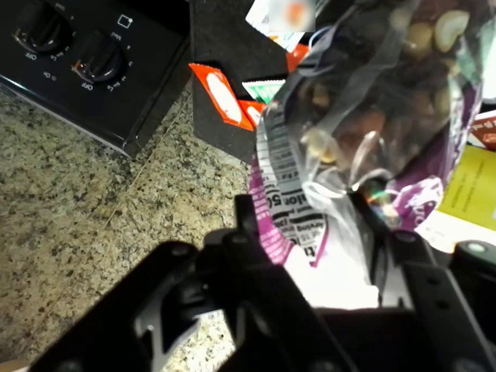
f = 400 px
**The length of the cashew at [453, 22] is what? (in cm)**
Somewhere around 1.6 centimeters.

